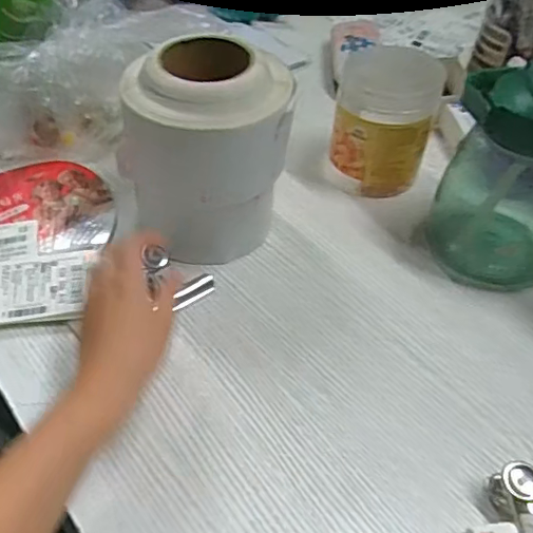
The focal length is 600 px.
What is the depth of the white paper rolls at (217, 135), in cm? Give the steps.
Opposite edges: (206, 33), (206, 264)
True span: about 21.1 cm
Span in pixels = 264 - 33 = 231 px
Depth = focal length * true span / span in pixels = 600 * 21.1 / 231 = 54.8 cm
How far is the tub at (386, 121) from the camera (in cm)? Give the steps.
Opposite edges: (400, 46), (363, 197)
True span: about 15.6 cm
Span in pixels = sqrt((400 - 363)^2 + (197 - 46)^2) = 155 px
Depth = focal length * true span / span in pixels = 600 * 15.6 / 155 = 60.4 cm
